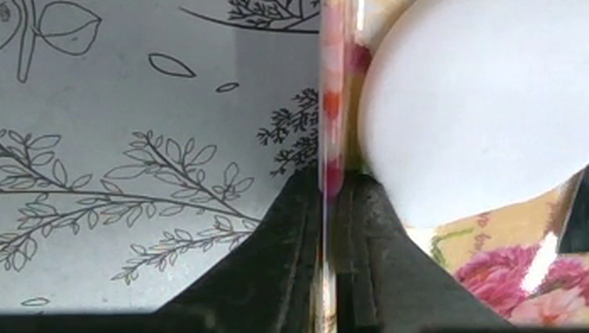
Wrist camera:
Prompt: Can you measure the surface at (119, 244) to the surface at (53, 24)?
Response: 50 mm.

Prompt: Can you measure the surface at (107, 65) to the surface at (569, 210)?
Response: 118 mm.

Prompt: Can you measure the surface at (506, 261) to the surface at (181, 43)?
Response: 107 mm.

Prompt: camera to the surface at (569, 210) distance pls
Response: 177 mm.

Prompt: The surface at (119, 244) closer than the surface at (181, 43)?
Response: No.

